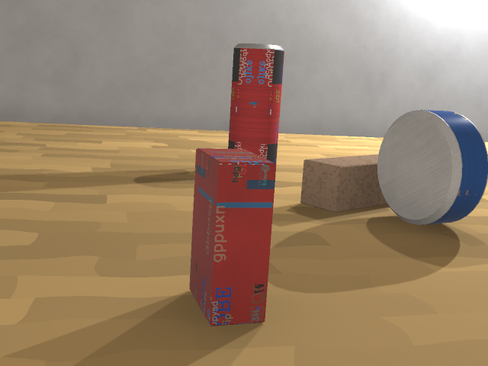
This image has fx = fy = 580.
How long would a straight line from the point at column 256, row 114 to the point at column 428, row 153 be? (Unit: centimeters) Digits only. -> 22.2
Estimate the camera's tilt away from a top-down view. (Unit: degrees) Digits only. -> 80
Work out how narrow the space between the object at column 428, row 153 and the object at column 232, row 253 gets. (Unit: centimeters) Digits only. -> 18.7
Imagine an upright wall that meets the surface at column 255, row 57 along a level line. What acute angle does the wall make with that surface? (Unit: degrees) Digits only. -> 0
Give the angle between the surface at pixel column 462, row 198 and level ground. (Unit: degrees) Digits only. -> 68
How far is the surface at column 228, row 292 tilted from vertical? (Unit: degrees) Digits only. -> 0
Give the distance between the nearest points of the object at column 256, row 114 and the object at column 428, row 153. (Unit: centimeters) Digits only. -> 16.2
